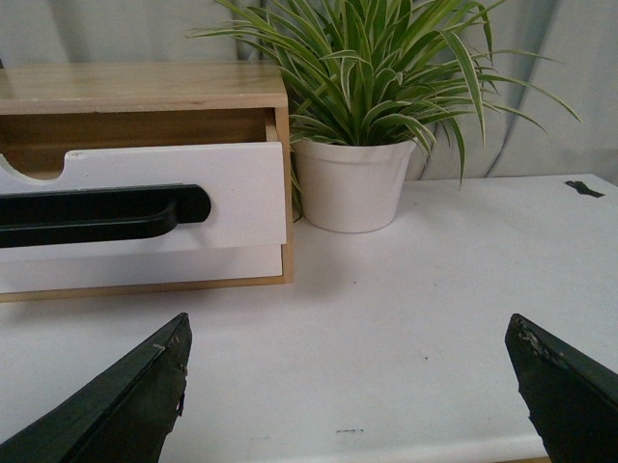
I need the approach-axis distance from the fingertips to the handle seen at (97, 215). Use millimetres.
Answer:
155
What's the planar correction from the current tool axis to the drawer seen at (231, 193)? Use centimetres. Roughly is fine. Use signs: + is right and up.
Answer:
-6, -4
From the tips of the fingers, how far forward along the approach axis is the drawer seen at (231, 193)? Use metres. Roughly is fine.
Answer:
0.17
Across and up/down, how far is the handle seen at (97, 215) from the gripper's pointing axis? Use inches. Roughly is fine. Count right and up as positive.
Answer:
-6, -2
